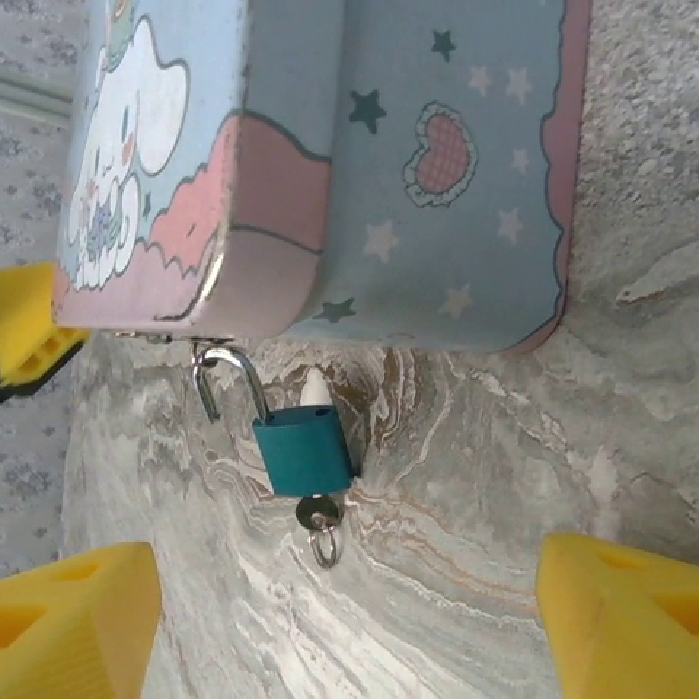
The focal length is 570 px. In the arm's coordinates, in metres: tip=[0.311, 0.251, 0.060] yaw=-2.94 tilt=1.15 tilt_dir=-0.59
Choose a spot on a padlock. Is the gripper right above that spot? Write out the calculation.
Padlock: pixel (302, 443)
Spot straight below the gripper: (529, 549)
Offset right in the image ≈ -0.056 m
Offset up in the image ≈ 0.027 m
Image right, in the arm's axes = (cos(yaw), sin(yaw)) = (cos(-2.94), sin(-2.94)) = (-0.980, -0.200)
Image up, in the arm's axes = (-sin(yaw), cos(yaw)) = (0.200, -0.980)
Move = offset right * image right + offset up * image up = -0.056 * (-0.980, -0.200) + 0.027 * (0.200, -0.980) = (0.060, -0.015) m
Goal = tip + move = (0.311, 0.251) + (0.060, -0.015) = (0.371, 0.236) m
Length of the move = sqrt(0.060^2 + (-0.015)^2) = 0.062 m
Lined up (within 0.02 m)? 0.062 >= 0.02, so no
